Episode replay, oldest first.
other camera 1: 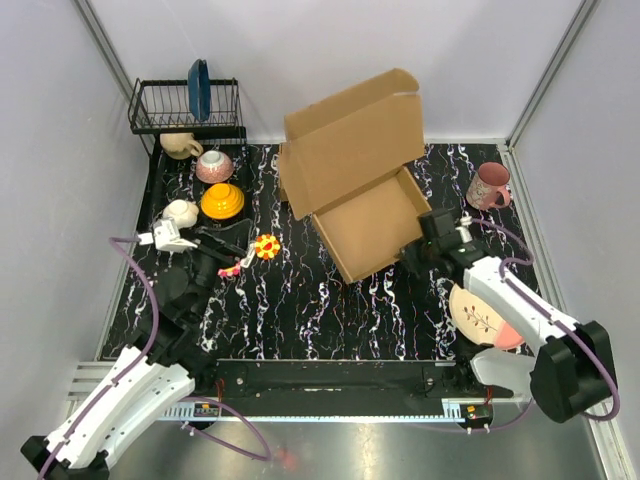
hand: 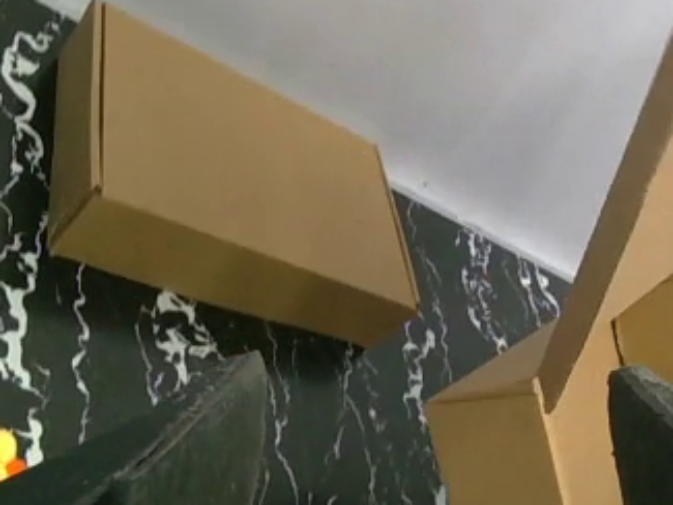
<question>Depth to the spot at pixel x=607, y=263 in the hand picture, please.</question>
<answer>0.289 meters</answer>
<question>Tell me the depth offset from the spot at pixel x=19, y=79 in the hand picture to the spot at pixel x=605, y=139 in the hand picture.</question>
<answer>0.282 meters</answer>
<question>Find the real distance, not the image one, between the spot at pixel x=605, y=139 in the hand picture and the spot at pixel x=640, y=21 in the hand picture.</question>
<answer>0.151 meters</answer>
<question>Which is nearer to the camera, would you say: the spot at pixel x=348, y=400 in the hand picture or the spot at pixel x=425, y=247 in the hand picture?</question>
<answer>the spot at pixel x=348, y=400 in the hand picture</answer>
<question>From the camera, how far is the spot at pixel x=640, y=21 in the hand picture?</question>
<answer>0.745 meters</answer>
